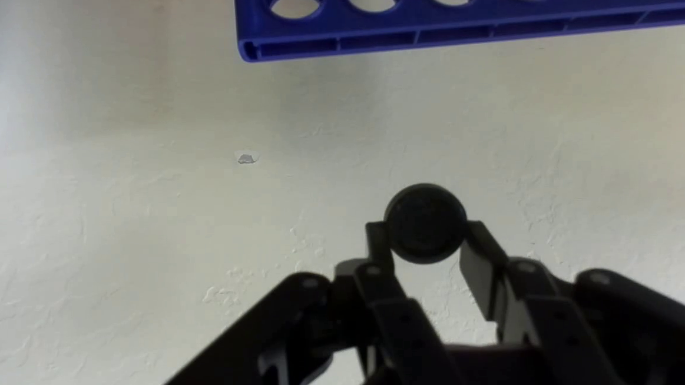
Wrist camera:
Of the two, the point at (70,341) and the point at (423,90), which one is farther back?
The point at (423,90)

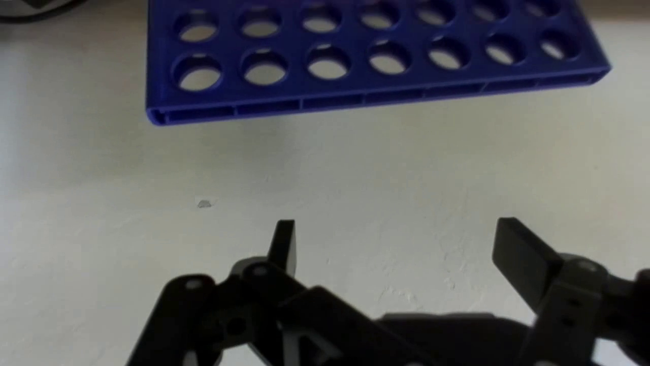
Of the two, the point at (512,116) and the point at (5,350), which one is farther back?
The point at (512,116)

